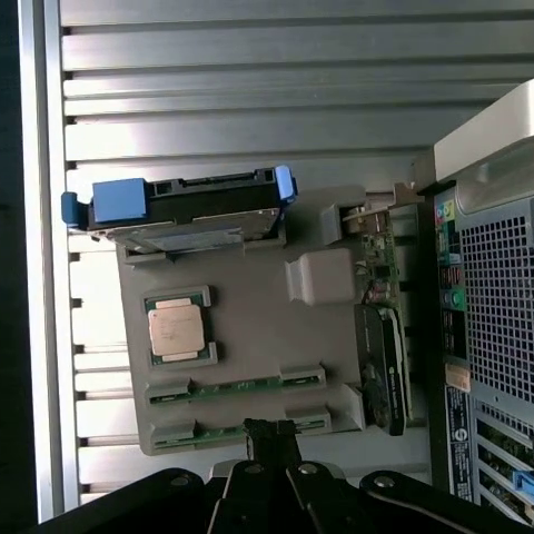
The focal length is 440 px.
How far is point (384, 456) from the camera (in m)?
0.377
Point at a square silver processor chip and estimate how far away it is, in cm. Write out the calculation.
Position in the image: (175, 325)
Edges: (151, 334), (203, 329)
Size in pixels = √((203 - 151)² + (334 - 329)²) = 52 px
True size ≈ 4.2 cm
Distance from the camera = focal length × true size / size in pixels = 440 × 4.2 / 52 = 35.5 cm
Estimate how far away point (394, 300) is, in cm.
30.3
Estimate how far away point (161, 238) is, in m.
0.266
